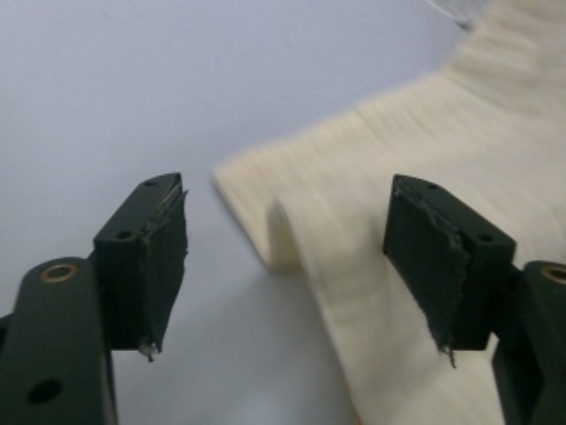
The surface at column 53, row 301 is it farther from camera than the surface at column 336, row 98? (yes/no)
No

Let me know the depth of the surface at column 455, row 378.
13.4 cm

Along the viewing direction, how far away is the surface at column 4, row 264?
14.3 cm

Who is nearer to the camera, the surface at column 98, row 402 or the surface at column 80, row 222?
The surface at column 98, row 402

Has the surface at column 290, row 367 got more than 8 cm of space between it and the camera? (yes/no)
Yes

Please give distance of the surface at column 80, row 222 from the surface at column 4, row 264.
3.2 cm

